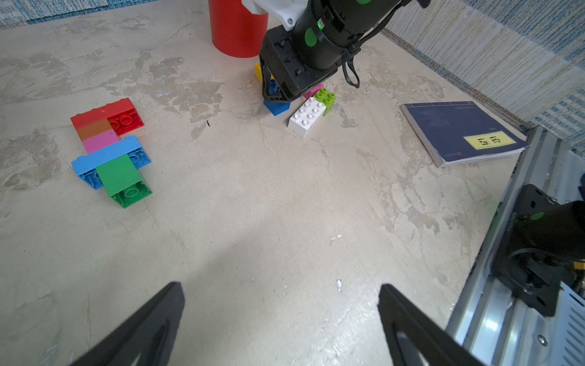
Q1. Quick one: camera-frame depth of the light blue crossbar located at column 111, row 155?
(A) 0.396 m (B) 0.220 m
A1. (B) 0.220 m

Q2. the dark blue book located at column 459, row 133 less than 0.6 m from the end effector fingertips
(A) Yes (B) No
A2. (A) Yes

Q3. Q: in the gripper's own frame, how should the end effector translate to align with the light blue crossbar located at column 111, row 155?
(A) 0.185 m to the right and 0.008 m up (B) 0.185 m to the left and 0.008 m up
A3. (B) 0.185 m to the left and 0.008 m up

